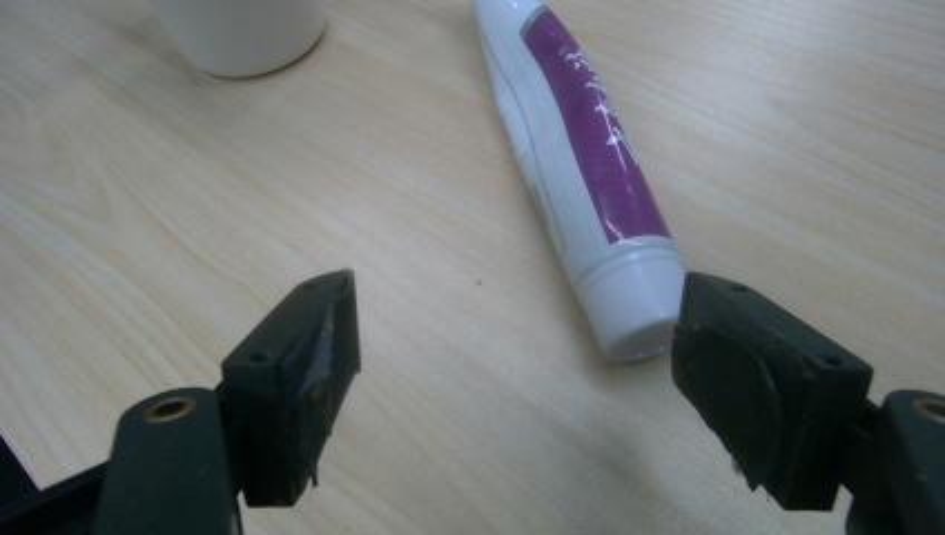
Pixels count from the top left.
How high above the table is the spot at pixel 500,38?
Approx. 0.024 metres.
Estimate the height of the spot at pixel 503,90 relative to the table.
Approx. 0.017 metres.
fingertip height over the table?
Approx. 0.034 metres.
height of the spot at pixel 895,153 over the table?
Approx. 0.000 metres.
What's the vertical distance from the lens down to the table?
Approx. 0.132 metres.
